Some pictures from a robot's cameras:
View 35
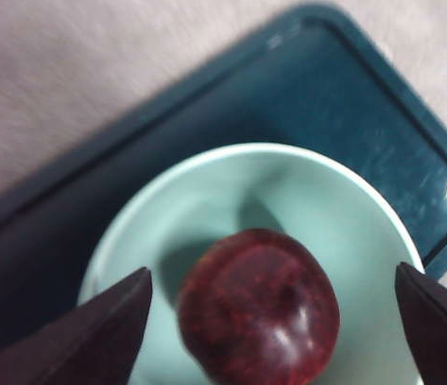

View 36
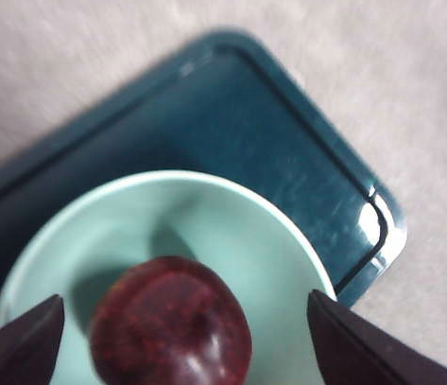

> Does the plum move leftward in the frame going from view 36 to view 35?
No
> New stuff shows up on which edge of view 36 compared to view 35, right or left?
Right
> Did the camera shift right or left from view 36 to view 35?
Left
